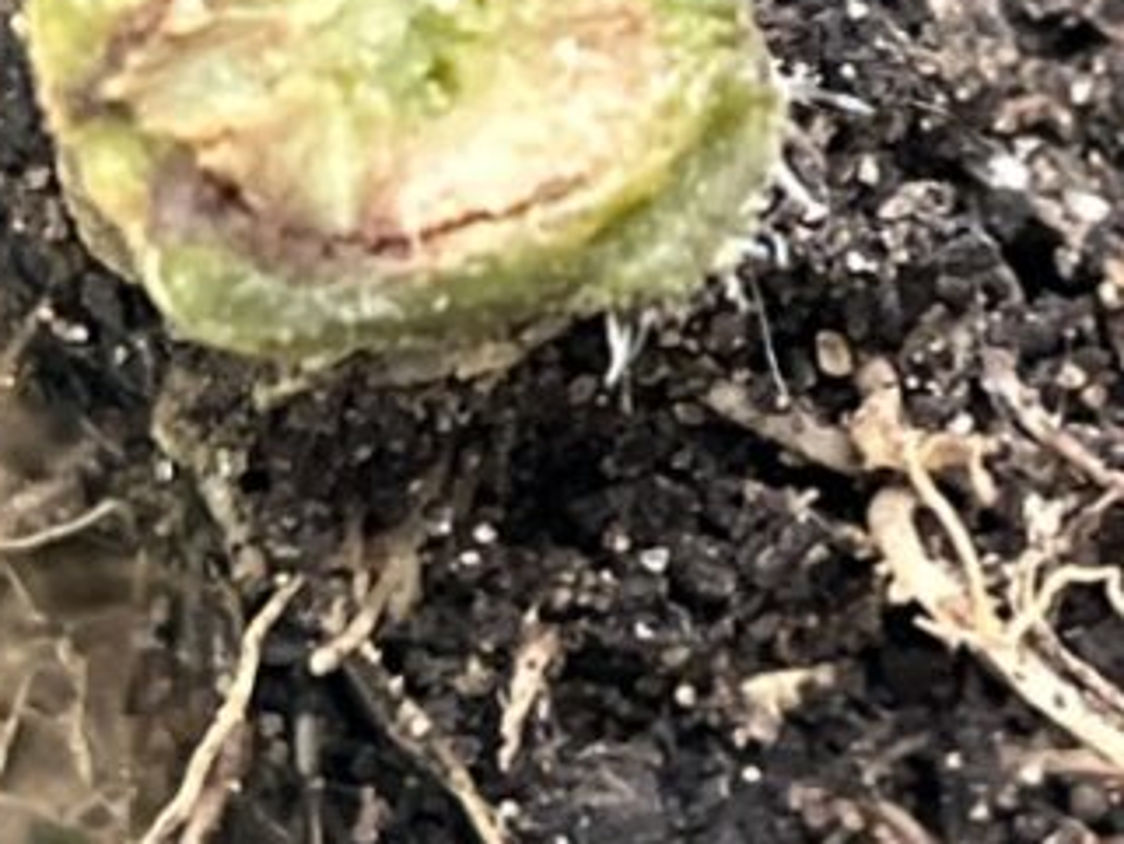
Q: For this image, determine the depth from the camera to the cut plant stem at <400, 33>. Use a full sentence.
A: From the viewpoint of this photo, the cut plant stem at <400, 33> is 7.4 centimetres away.
